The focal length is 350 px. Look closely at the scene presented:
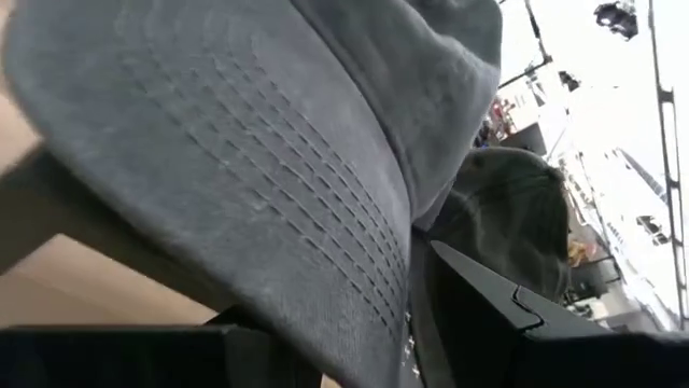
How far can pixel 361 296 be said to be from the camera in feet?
0.253

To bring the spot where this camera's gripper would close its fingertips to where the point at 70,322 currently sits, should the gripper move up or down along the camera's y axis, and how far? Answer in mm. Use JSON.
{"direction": "down", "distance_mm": 49}

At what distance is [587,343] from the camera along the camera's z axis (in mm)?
42

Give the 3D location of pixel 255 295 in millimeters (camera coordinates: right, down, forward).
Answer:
(-16, 17, 60)

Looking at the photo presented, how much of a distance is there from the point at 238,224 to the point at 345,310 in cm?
2.9

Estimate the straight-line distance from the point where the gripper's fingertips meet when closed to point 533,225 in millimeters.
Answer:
203

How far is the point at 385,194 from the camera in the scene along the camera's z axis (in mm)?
94

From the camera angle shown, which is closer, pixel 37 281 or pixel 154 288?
pixel 37 281

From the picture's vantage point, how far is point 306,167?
7.5cm

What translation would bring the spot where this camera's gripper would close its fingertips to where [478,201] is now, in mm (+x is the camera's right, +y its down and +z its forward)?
(89, -16, 151)

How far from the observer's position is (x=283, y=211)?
0.226 feet

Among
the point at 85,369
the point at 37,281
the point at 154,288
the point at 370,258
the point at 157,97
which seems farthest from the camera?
the point at 154,288

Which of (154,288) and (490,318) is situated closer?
(490,318)

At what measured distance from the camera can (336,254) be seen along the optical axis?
75 mm

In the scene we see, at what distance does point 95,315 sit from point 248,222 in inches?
7.77

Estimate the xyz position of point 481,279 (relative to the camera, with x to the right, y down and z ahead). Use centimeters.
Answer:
(2.9, 1.8, 7.5)

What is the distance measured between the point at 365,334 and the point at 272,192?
0.121ft

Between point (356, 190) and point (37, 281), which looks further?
point (37, 281)

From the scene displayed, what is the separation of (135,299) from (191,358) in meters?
0.229

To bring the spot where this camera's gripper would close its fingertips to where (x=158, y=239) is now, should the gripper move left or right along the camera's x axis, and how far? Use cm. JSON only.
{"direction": "left", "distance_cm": 4.0}

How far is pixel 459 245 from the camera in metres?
0.240

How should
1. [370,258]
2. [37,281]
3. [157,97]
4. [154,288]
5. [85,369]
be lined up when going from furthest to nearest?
[154,288] > [37,281] > [370,258] > [157,97] > [85,369]

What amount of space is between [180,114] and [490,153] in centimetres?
26.6

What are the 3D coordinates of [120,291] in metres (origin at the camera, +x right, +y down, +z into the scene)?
(-0.142, 0.059, 0.217)

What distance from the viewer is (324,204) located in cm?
7.6

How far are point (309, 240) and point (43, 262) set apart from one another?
200 millimetres

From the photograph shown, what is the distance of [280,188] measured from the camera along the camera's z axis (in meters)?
0.070
